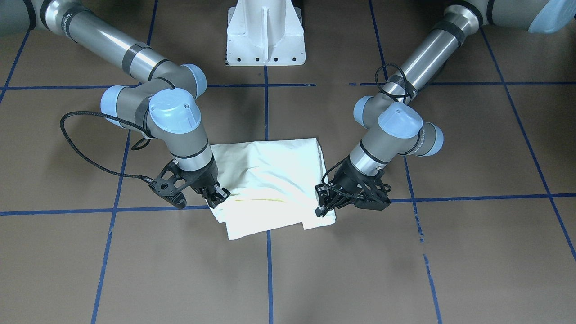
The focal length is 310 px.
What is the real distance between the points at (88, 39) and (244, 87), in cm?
43.2
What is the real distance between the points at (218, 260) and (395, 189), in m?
0.513
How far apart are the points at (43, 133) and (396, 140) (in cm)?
95.2
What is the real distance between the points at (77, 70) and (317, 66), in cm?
77.0
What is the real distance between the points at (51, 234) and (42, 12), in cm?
51.8
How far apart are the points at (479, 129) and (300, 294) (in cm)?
73.5
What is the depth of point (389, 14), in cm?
116.0
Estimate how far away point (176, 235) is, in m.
0.785
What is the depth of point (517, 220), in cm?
84.5
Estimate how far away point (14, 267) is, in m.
0.736
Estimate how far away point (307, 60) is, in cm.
103.9
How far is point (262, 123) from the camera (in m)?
0.936
